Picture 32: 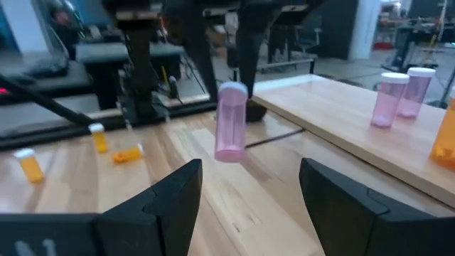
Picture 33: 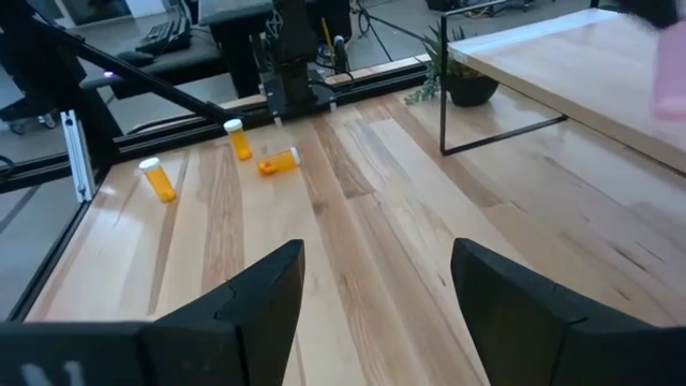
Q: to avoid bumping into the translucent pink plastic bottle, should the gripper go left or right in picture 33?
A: left
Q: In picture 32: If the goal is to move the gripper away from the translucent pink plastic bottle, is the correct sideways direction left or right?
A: left
